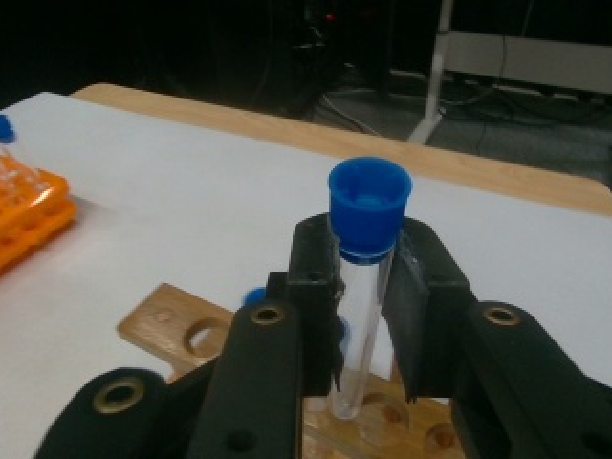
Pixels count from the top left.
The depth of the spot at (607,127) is 1.7 m.
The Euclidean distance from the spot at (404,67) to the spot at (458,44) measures 0.7 m.
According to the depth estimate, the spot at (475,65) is 1.6 m from the camera.
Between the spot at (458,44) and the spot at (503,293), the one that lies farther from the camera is the spot at (458,44).
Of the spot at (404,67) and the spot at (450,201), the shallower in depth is the spot at (450,201).
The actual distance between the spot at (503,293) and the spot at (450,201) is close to 0.1 m.
